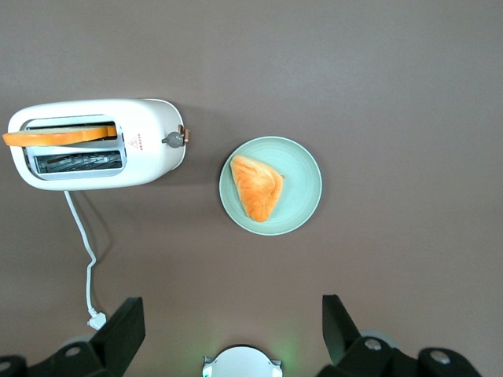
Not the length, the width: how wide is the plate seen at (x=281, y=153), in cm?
Approximately 20.0 cm

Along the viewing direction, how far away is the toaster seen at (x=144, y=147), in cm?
Approximately 43.7 cm

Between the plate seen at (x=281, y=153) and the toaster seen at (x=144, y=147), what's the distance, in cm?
Approximately 26.3 cm

